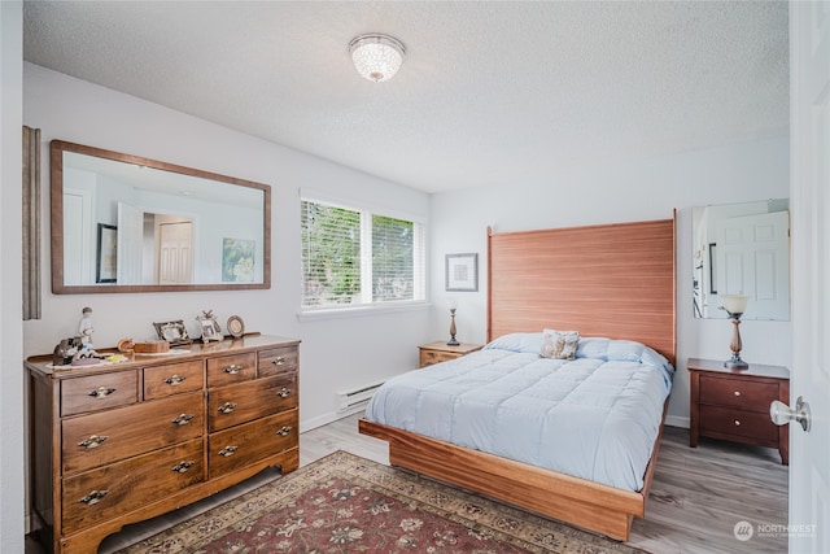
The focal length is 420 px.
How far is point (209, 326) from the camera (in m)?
2.855
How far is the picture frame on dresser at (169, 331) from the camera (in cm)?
269.1
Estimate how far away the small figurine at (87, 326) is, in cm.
229.6
